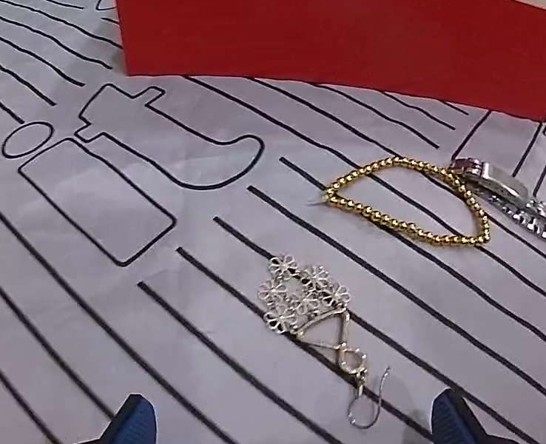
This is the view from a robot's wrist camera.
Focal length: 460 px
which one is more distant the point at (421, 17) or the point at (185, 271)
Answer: the point at (421, 17)
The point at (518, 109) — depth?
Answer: around 21.4 cm
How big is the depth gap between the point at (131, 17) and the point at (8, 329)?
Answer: around 6.1 cm
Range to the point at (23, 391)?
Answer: around 12.0 cm
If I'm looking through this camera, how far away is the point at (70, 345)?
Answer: around 13.1 cm
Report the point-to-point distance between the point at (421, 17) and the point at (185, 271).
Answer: around 14.8 cm
